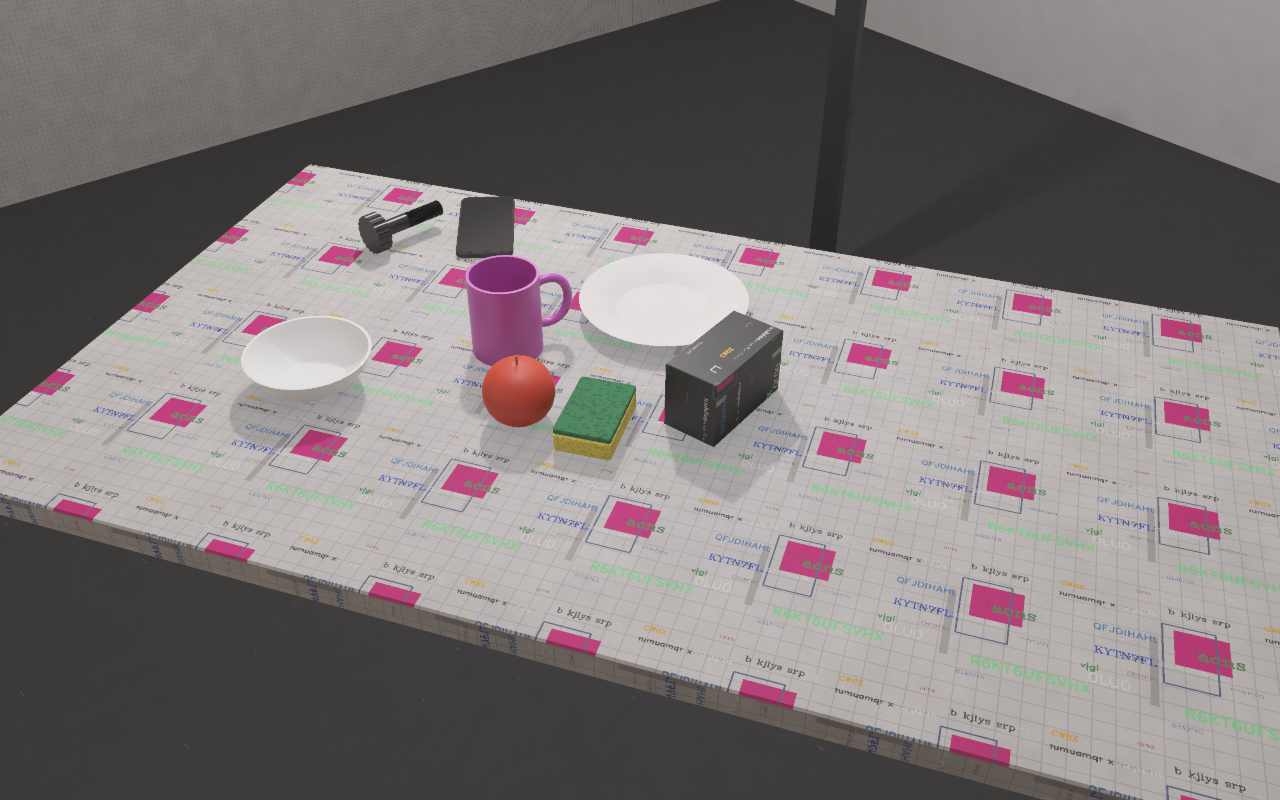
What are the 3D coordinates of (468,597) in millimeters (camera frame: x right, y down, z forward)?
(-144, 165, 968)

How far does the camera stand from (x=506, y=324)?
1190mm

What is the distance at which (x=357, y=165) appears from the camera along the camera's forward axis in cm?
358.0

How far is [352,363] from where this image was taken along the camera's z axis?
1.21 m

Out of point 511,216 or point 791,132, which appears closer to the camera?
point 511,216

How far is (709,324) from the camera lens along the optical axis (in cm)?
127.8

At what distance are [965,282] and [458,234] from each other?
2.016 ft

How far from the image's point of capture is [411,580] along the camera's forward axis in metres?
0.98

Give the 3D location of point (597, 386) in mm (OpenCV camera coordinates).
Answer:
(-42, -13, 1154)

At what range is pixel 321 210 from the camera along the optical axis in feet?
4.89

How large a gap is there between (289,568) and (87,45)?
9.419ft

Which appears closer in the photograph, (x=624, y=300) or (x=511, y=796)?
(x=624, y=300)

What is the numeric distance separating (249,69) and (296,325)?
8.969 ft

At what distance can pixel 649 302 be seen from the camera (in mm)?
1317

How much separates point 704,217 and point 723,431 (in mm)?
2279

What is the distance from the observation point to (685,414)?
3.686 ft

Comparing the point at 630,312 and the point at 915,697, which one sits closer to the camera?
the point at 915,697

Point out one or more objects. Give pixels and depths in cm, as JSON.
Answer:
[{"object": "bolt", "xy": [384, 230], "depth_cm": 138.1}, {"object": "phone", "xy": [486, 227], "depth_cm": 144.2}]
